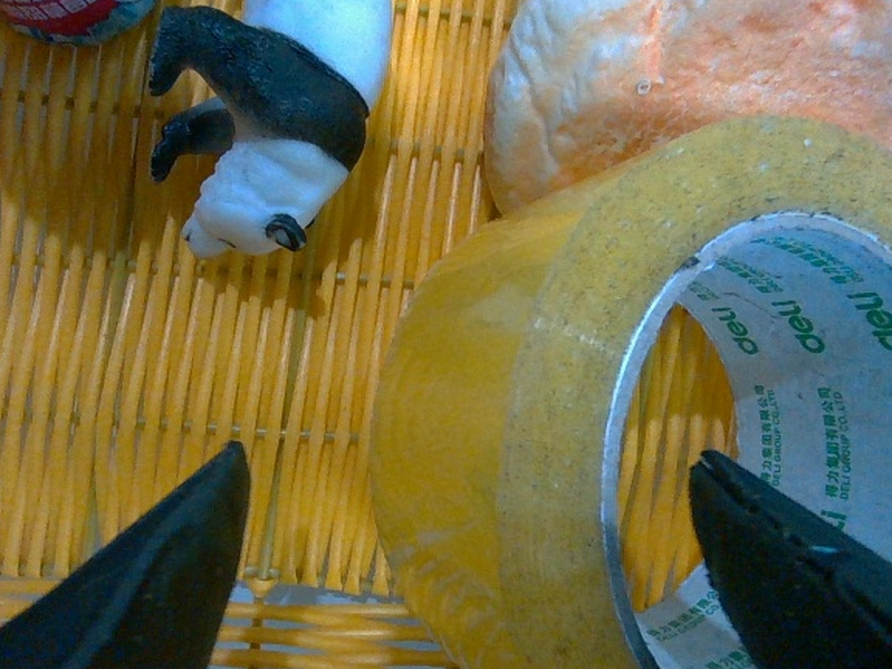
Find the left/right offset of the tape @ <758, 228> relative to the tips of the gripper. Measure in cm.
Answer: 4.2 cm to the right
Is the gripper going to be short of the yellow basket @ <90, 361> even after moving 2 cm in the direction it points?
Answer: yep
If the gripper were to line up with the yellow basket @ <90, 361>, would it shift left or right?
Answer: left
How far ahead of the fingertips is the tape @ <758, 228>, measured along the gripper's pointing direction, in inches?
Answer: 0.3 in
